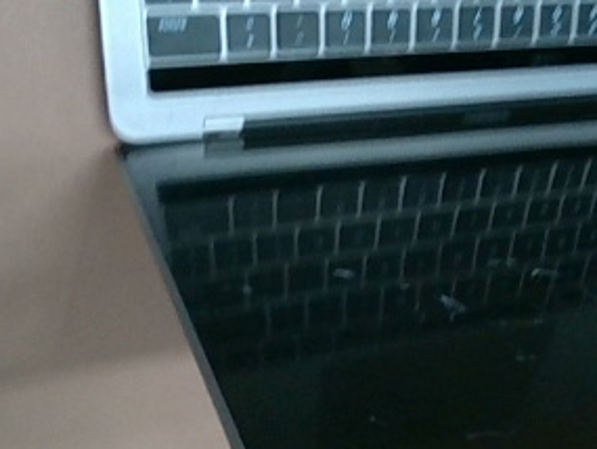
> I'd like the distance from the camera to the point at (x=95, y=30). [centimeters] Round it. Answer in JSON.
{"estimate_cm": 28}
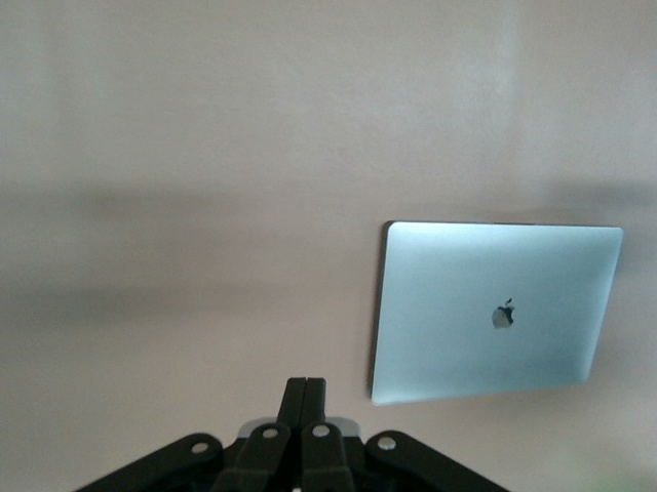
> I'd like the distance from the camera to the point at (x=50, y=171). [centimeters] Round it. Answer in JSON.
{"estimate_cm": 33}
